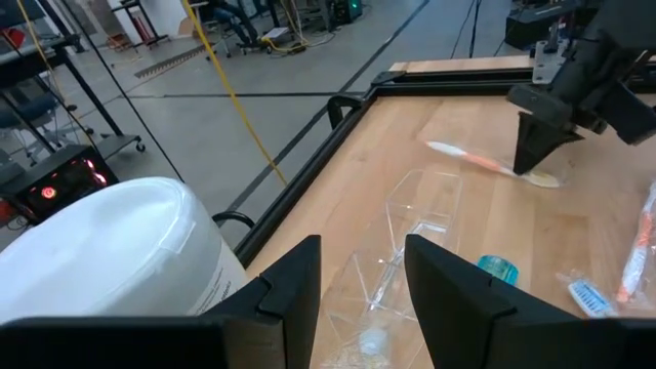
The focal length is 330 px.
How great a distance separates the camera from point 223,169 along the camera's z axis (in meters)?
2.317

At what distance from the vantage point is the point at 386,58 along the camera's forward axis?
10.491ft

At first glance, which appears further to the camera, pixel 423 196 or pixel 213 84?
pixel 213 84

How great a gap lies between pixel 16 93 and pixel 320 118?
7.670 ft

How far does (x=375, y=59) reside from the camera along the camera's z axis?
3.241 meters

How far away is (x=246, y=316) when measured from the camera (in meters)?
0.058

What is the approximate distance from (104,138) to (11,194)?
4.725 ft

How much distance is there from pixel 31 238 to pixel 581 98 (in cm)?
46.5

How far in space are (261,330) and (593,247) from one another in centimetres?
38.2

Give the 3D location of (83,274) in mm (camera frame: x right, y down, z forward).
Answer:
(-101, 35, 134)

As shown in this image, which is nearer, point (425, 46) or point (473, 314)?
point (473, 314)

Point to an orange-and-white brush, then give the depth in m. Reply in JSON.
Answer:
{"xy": [482, 162], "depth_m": 0.457}

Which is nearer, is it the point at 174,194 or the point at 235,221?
the point at 174,194

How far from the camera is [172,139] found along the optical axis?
2940 millimetres

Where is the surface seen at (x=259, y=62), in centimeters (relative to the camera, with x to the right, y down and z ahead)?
(-88.8, -157.7, 415.2)

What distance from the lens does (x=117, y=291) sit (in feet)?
0.413

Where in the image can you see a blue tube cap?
[498,269]

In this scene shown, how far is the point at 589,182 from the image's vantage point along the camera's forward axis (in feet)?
1.258

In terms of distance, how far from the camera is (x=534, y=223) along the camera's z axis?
35.8cm
